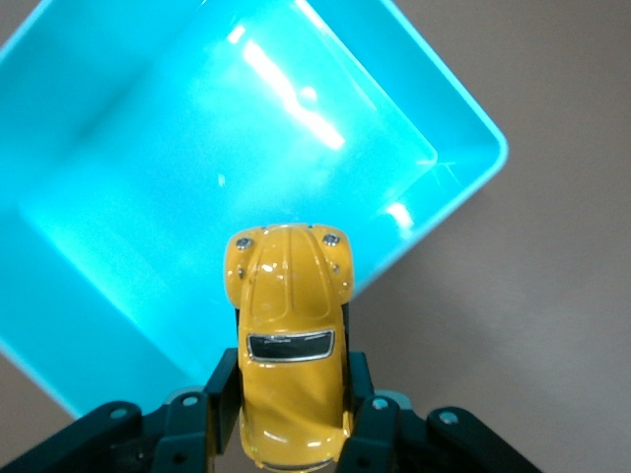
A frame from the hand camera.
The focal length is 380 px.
Find the depth of the point at (279, 28). Answer in a sentence.
Its depth is about 12.0 in.
How far from the camera would you say the bin seen at (117, 177) is? Answer in a sentence.
The depth is 13.0 in.
Am I right that the point at (261, 115) is closer to the camera than the car seen at (289, 341), or not?
No.
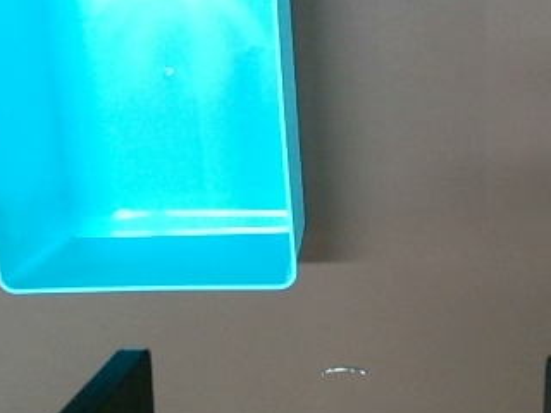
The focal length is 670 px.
Find the depth of the bin seen at (119, 76). Answer in a sentence.
Its depth is about 24.3 in.
How far from the camera would you say the point at (272, 267) is? Answer in a sentence.
The depth is 22.2 in.
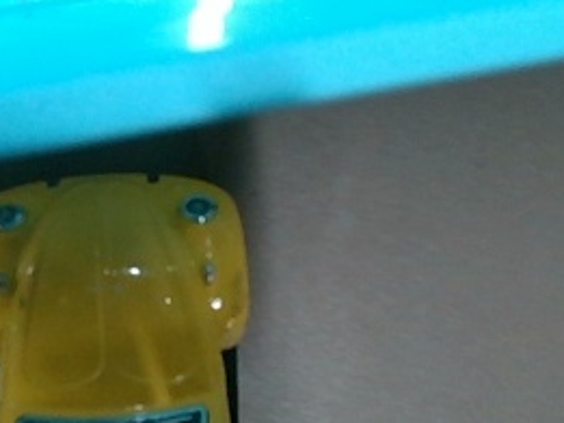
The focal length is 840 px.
Find the depth of the car seen at (109, 398). Answer in a sentence.
Its depth is about 5.0 in.
How far from the camera would you say the point at (474, 106) is? Answer in a sentence.
The depth is 6.6 in.
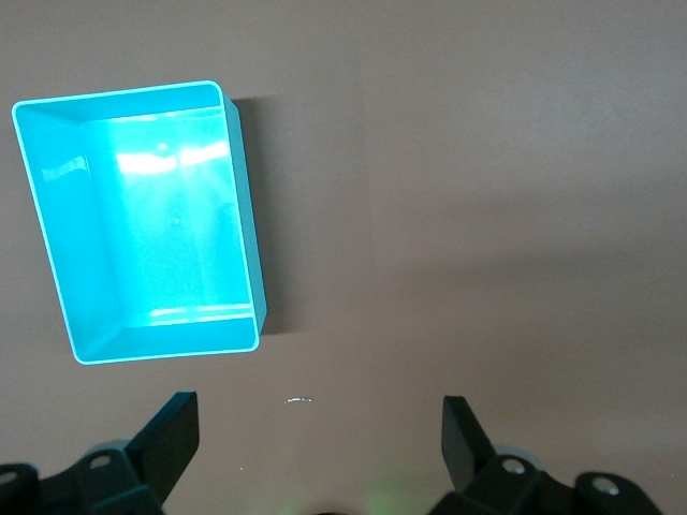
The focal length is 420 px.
Find the depth of the empty bin seen at (246, 221). Answer in a sentence.
Its depth is about 21.2 in.
How far from the camera would you say the point at (402, 324) is? Answer in a sentence.
The depth is 24.4 in.
